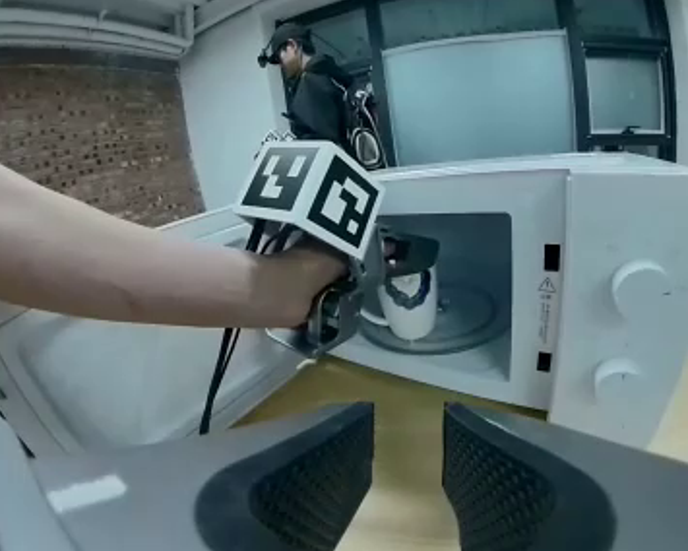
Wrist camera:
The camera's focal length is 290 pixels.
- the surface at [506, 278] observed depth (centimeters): 45
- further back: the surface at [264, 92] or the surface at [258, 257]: surface at [264, 92]
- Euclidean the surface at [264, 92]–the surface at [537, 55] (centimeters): 240
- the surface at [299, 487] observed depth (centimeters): 7
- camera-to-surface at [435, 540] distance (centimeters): 18
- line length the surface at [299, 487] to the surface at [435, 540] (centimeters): 20
